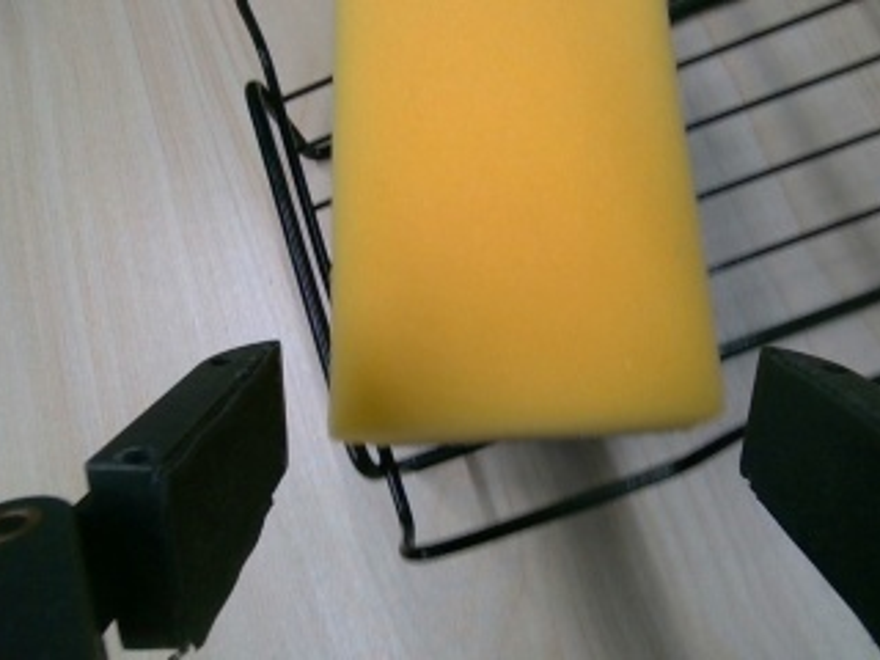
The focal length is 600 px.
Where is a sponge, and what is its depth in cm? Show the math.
Position in the image: (521, 218)
Edge pixels: (334, 222), (697, 222)
Size in pixels = 697 − 334 = 363 px
Physical size ≈ 7.1 cm
Depth = focal length × physical size / size in pixels = 600 × 7.1 / 363 = 11.7 cm
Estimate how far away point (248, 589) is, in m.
0.174
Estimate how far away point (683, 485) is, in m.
0.163
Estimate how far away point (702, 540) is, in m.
0.159
